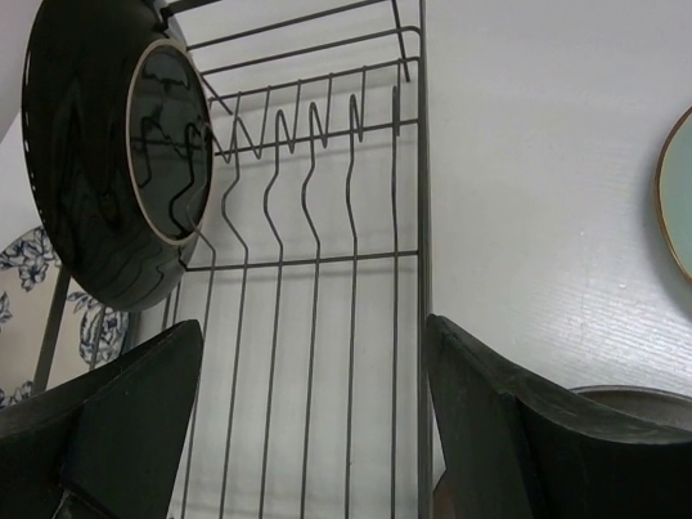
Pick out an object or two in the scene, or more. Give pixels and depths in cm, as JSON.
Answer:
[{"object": "rack", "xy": [304, 312], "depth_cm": 39.2}]

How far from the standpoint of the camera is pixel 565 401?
0.085 m

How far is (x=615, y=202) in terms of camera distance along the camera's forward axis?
34.8 cm

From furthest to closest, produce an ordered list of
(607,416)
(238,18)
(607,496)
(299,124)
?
(238,18), (299,124), (607,416), (607,496)

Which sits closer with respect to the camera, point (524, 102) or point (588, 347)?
point (588, 347)

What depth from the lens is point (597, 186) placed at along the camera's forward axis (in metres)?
0.356

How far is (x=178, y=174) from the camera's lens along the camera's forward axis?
1.182ft

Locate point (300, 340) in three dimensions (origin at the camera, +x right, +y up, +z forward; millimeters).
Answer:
(-35, -61, 385)

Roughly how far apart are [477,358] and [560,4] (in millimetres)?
411

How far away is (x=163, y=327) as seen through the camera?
42.5cm

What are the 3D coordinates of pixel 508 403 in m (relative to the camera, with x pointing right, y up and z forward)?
(0.027, -0.024, 0.084)

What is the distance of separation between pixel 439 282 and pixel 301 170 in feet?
0.519

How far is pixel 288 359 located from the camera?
0.383 m

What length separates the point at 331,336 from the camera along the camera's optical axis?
37.8 centimetres

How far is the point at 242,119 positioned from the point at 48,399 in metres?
0.427

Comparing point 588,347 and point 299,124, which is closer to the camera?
point 588,347

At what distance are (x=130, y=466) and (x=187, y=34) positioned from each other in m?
0.555

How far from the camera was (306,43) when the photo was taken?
490 mm
